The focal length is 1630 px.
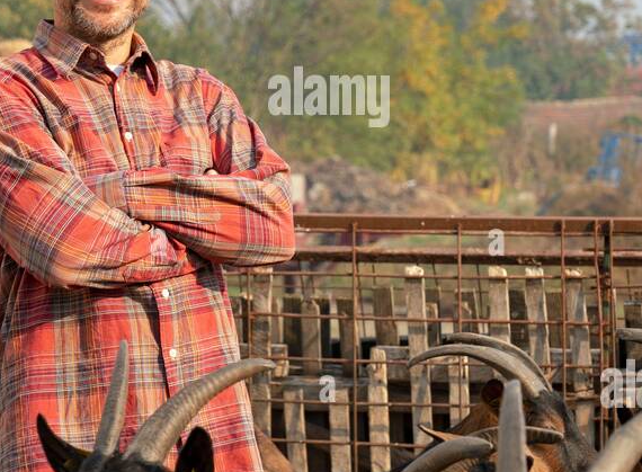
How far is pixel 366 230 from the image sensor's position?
7.37 meters

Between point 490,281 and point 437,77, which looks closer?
point 490,281

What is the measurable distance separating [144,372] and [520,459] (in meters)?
0.80

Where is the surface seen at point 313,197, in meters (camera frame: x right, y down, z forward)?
(-0.13, -0.68, 28.76)

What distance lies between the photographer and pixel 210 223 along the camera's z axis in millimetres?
3411

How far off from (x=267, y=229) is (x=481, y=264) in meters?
4.29

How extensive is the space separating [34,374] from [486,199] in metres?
34.5

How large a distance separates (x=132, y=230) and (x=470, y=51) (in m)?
42.7

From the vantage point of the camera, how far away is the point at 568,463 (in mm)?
5564

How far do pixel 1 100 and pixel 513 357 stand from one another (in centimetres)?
307

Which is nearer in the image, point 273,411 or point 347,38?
point 273,411

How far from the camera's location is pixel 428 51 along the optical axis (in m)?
40.1

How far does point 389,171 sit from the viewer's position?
38529 mm

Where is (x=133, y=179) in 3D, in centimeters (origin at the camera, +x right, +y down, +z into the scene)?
(-39, -12, 337)

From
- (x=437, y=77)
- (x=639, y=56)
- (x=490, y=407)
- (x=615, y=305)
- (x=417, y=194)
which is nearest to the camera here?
(x=490, y=407)

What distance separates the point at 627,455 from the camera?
3.21 m

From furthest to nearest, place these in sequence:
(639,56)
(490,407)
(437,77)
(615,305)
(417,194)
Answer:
(639,56)
(437,77)
(417,194)
(615,305)
(490,407)

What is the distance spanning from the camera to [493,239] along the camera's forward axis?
7742 mm

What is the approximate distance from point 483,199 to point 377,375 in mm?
30019

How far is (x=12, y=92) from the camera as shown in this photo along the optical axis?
3.40m

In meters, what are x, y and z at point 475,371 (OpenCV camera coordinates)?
(0.76, 0.66, 8.00)

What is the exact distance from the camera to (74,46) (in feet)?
11.4

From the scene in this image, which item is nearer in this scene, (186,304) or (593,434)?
(186,304)
